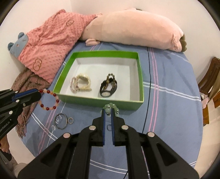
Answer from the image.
The range from the camera to the green box at (101, 99) is 0.21 m.
The depth of the spot at (126, 62) minus the depth of the bedsheet at (171, 110) comes out to 0.10 m.
When the spot at (125, 130) and the spot at (105, 34) are compared by distance to the camera, the closer is the spot at (125, 130).
The green box at (101, 99) and the spot at (105, 34) sit about 0.39 m from each other.
